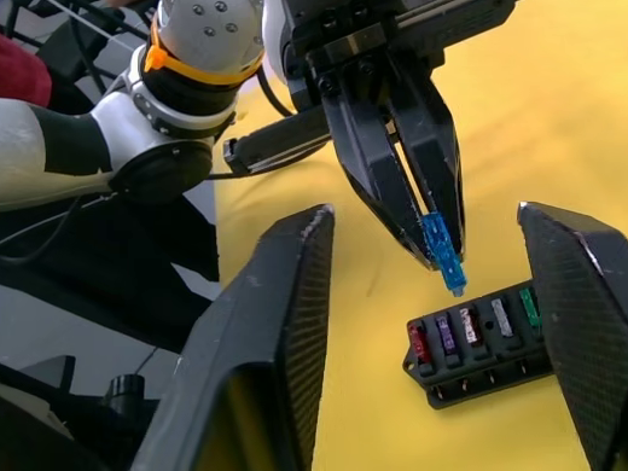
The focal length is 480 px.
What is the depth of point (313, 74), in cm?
15.4
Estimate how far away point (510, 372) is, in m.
0.243
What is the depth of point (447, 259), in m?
0.104
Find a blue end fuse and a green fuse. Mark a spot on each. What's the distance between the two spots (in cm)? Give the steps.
Blue end fuse: at (437, 236), depth ≈ 10.6 cm
Green fuse: at (528, 308), depth ≈ 24.2 cm
Difference in the image plane ≈ 8.0 cm
Depth difference = 24.2 - 10.6 = 13.6 cm
Straight-line distance = √(difference in the image plane² + depth difference²) = √(8.0² + 13.6²) = 15.8 cm
